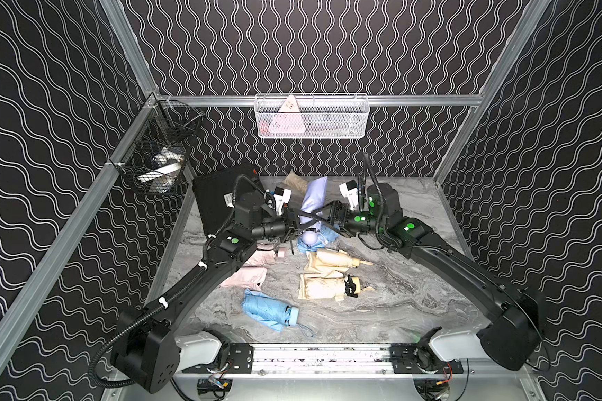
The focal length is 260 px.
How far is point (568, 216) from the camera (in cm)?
63.9
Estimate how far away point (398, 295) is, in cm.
88.3
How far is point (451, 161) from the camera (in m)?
1.159
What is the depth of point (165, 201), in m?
1.034
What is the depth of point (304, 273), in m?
0.917
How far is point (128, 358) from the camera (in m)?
0.424
